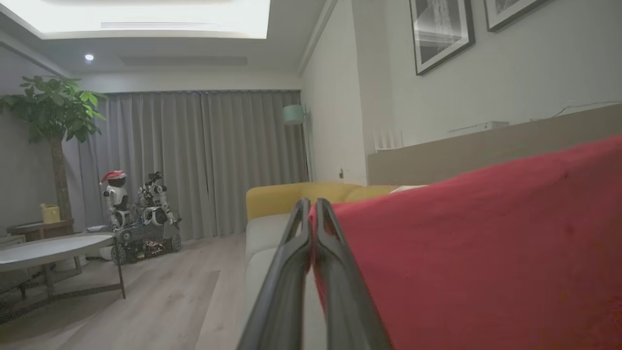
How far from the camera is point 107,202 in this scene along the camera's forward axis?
2729 mm

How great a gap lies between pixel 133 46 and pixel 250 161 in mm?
1897

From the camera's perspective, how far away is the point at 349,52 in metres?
1.901

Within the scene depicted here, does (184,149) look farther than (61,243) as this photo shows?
Yes

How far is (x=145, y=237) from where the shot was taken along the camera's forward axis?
2647mm

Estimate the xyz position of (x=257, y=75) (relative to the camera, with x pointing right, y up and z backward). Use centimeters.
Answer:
(-77.4, 161.1, -344.8)

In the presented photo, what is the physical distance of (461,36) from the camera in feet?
3.855

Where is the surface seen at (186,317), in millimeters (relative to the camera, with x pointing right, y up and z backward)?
(-729, -774, -1364)

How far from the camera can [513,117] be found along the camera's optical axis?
1.012 m

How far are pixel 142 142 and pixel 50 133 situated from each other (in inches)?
38.18

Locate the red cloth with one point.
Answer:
(486, 252)

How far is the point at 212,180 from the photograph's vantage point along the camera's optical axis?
3366 millimetres

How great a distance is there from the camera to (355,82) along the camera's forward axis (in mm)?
1845

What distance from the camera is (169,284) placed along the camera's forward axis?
1853mm

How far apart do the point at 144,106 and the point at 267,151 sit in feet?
5.705

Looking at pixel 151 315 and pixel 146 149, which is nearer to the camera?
pixel 151 315

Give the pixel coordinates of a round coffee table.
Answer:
[48,248]

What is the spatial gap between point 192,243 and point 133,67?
96.78 inches

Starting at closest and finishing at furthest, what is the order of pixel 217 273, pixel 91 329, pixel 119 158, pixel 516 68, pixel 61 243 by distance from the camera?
pixel 516 68
pixel 91 329
pixel 61 243
pixel 217 273
pixel 119 158
